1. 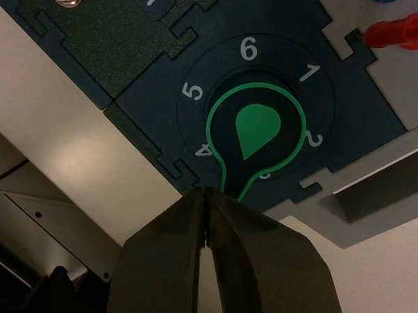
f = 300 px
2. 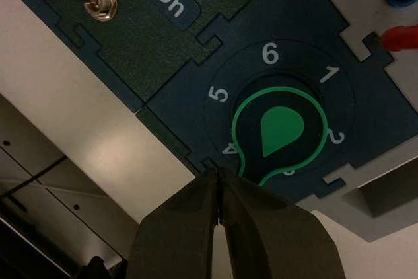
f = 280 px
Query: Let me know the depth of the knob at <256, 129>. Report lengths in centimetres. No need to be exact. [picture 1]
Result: 13 centimeters
